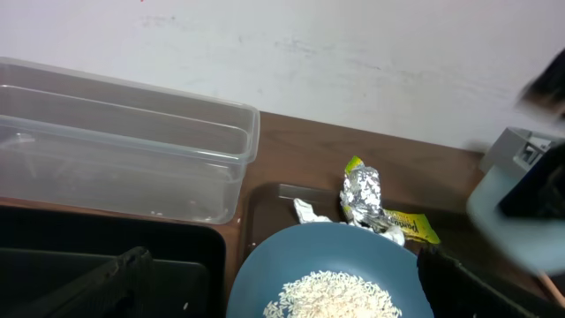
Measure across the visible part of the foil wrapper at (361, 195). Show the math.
Real size ≈ 5.2 cm
Edges: (342, 201), (380, 190)
Size in pixels = √((380 - 342)² + (201 - 190)²) = 40 px
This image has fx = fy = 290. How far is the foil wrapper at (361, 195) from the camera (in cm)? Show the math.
Depth = focal length · real size / size in pixels = 290 · 5.2 / 40 = 37.7 cm
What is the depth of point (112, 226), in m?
0.243
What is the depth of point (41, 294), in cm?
22.0
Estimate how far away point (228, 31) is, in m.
0.530
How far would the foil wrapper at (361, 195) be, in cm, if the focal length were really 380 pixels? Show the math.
Depth = focal length · real size / size in pixels = 380 · 5.2 / 40 = 49.4 cm
